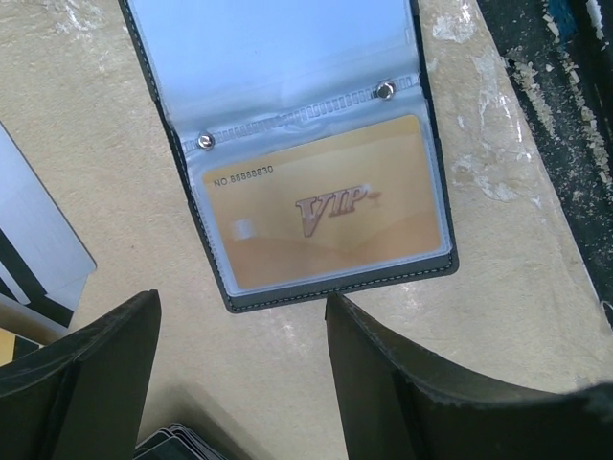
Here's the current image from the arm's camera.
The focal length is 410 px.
Prompt: Is 2 centimeters more than the distance from the fingertips to the gold credit card at <323, 206>?
a) No
b) Yes
Response: a)

Prompt: Where's the card holder at <288, 80> relative to the claw, left or right?
a) right
b) left
Response: a)

Prompt: From the fingertips, how far forward (along the gripper axis) is the card holder at <288, 80>?
a) 23 centimeters
b) 12 centimeters
c) 6 centimeters
Response: c)

